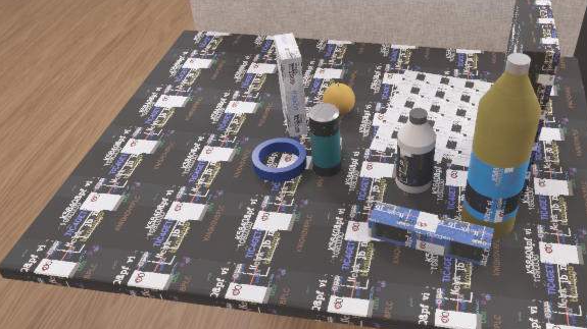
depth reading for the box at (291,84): 109.9 cm
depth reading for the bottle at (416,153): 96.6 cm
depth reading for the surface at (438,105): 121.8 cm
